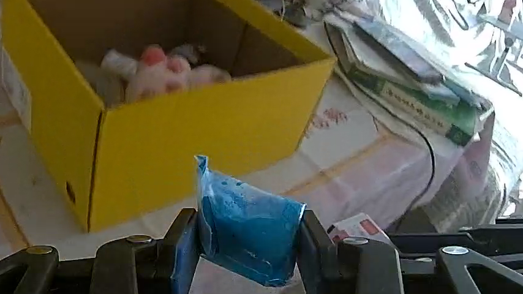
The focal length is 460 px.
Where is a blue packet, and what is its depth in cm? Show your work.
Position in the image: (249, 225)
Opposite edges: (220, 265), (257, 188)
Span in pixels = sqrt((257 - 220)^2 + (265 - 188)^2) = 85 px
Real span: about 2.6 cm
Distance from the camera = focal length * real span / span in pixels = 460 * 2.6 / 85 = 14.1 cm
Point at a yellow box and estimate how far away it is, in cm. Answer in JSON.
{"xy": [124, 162], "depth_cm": 29.4}
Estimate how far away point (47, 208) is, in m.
0.323
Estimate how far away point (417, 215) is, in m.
0.942
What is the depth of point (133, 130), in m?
0.281
